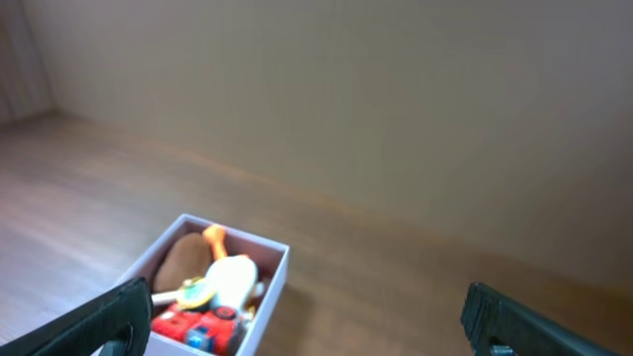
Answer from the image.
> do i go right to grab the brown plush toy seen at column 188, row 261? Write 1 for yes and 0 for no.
0
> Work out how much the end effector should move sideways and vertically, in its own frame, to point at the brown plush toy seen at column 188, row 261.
Left 184 millimeters, down 234 millimeters.
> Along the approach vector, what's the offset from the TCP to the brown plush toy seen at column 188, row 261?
298 millimeters.
